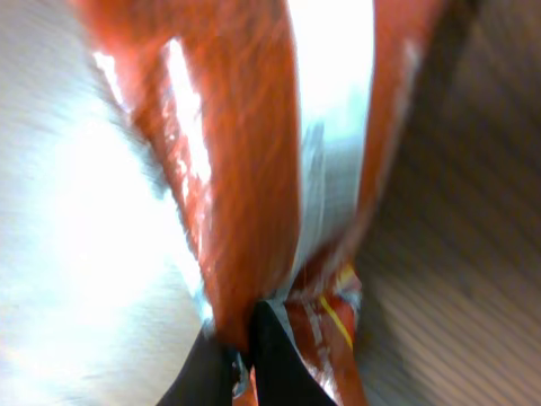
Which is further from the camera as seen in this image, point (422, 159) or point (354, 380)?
point (354, 380)

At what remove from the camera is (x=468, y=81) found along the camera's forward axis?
0.077m

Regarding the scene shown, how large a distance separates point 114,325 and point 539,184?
0.405ft

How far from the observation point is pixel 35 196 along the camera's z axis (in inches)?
3.91

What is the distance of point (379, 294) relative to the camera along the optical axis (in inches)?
3.99

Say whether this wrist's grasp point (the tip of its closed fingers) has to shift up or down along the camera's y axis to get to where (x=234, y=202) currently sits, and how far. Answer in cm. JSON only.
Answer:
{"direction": "up", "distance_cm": 3.5}

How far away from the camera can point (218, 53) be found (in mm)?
78

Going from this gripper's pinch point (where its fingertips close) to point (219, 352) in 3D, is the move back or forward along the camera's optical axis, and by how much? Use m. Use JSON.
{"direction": "back", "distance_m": 0.026}

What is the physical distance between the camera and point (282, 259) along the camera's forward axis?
9.2cm

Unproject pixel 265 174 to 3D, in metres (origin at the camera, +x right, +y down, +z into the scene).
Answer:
(-0.001, -0.007, 0.088)

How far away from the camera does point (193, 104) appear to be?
83mm

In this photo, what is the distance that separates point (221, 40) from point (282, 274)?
5.7cm

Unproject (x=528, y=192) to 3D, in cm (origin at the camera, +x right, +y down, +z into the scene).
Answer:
(5.5, -0.2, 8.4)

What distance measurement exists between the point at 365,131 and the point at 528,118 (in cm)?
3.0

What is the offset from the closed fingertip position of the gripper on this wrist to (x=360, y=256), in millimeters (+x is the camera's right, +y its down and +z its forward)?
(33, -20, 5)

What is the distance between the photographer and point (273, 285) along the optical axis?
93 mm

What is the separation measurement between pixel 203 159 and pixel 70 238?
2.04 inches

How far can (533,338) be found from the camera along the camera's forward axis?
99 millimetres

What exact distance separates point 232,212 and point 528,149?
6.4 cm

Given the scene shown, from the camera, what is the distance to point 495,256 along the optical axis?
9.1cm

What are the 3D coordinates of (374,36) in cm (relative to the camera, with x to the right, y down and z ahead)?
(2.0, -3.3, 7.5)

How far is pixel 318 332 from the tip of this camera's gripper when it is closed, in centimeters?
2.4

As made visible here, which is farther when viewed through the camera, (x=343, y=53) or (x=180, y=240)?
(x=180, y=240)

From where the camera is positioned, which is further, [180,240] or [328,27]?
[180,240]
